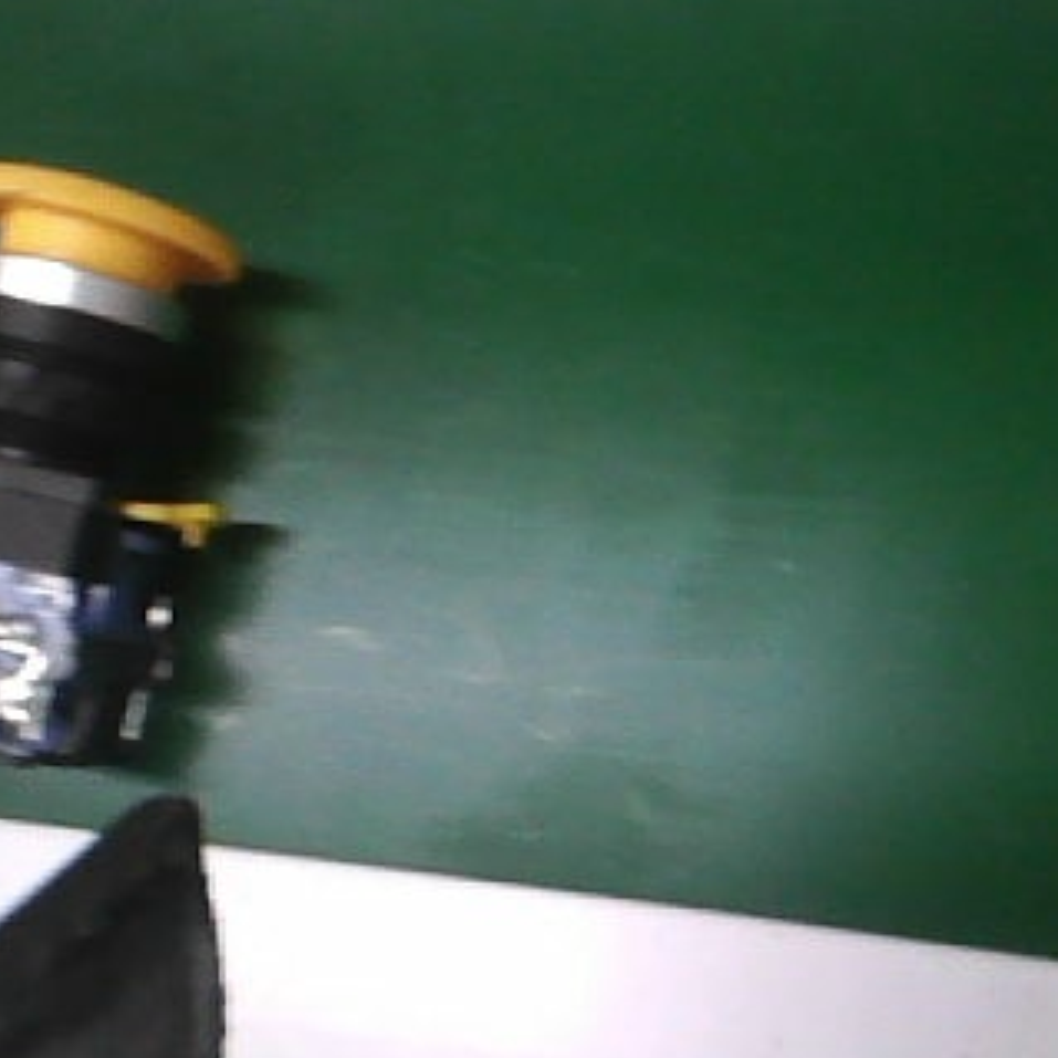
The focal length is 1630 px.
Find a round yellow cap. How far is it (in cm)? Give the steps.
Pixel: (84, 220)
Edge pixels: (84, 265), (104, 185)
Size in pixels = √((104 - 84)² + (265 - 185)²) = 82 px
Physical size ≈ 1.1 cm
Depth = focal length × physical size / size in pixels = 1630 × 1.1 / 82 = 21.9 cm
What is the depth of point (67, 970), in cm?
8.9
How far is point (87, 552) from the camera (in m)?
0.222
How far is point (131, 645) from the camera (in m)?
0.231
